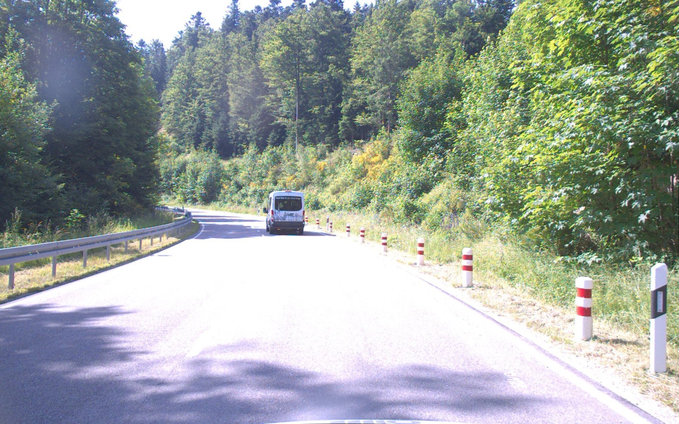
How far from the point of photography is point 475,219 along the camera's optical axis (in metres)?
21.5

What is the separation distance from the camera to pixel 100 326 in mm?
7618

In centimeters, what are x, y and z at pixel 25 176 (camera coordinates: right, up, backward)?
(-1182, 112, -2114)

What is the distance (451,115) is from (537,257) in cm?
2503

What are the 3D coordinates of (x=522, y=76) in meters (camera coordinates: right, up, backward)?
(3.70, 2.62, -11.88)

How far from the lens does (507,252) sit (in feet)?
46.5

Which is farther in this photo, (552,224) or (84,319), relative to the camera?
(552,224)

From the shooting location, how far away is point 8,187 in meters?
22.6

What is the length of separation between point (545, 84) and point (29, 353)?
9949mm

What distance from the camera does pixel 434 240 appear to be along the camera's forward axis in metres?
22.0

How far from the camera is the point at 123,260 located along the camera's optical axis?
17.1 metres

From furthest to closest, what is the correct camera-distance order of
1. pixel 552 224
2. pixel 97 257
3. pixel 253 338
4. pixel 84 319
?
pixel 97 257, pixel 552 224, pixel 84 319, pixel 253 338

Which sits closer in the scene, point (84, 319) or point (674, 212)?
point (84, 319)

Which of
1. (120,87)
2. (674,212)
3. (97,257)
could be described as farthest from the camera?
(120,87)

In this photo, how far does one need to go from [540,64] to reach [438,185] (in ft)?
67.3

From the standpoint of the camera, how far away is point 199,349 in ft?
20.5

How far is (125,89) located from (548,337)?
141 ft

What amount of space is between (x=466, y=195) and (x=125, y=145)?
32.4 metres

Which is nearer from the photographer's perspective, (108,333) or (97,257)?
(108,333)

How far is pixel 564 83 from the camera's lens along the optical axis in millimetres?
11919

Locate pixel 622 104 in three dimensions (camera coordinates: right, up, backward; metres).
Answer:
(4.97, 1.78, -10.20)

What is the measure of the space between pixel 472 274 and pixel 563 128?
3.92m

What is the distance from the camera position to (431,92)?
3977 centimetres
